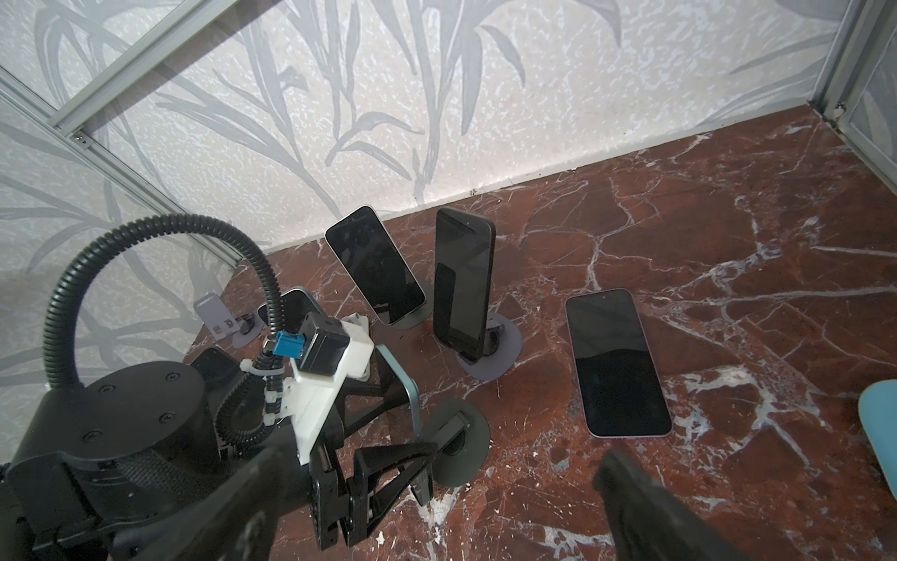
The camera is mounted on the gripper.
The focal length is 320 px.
1. Let me know the depth of the flat-lying pink-rimmed phone at (616,360). Reply in plain English.
The depth is 0.322 metres.
2. Left or right of the claw is the flat-lying pink-rimmed phone at (616,360)? Reply in plain English.
Right, no doubt.
